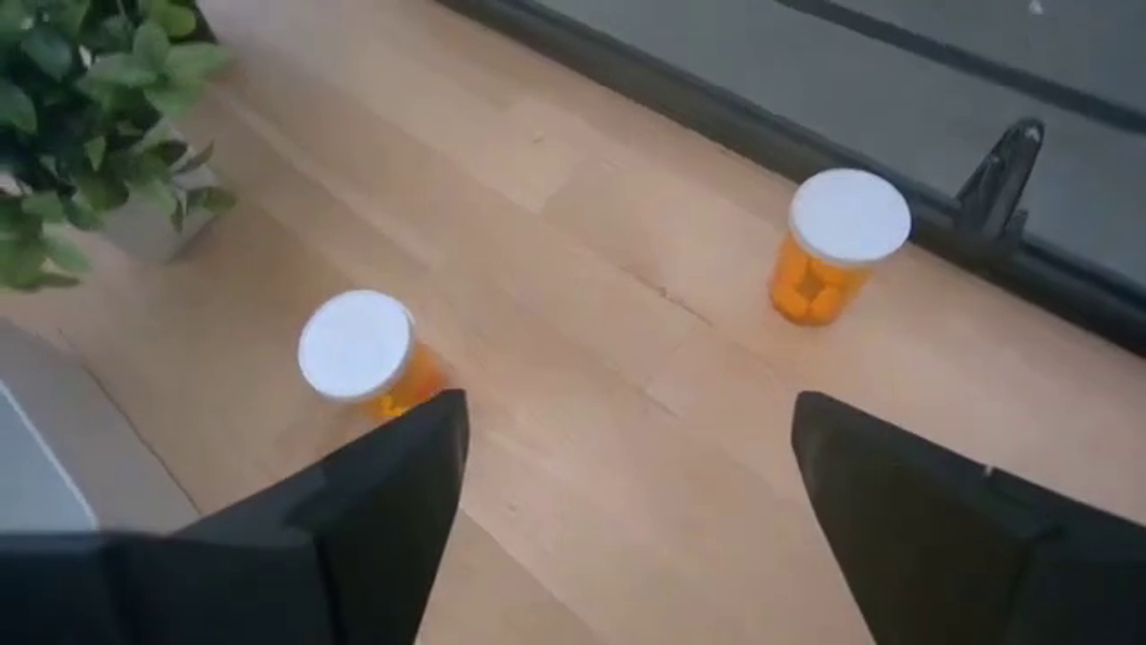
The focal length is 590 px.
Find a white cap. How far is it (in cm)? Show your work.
Position in the image: (355, 341)
Edges: (299, 345), (412, 345)
Span in the image = 412 − 299 = 113 px
Real span ≈ 4.6 cm
Depth = focal length × real span ÷ span in the image = 590 × 4.6 ÷ 113 = 24.0 cm
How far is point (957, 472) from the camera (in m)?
0.071
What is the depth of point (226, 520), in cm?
6.1
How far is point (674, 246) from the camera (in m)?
0.328
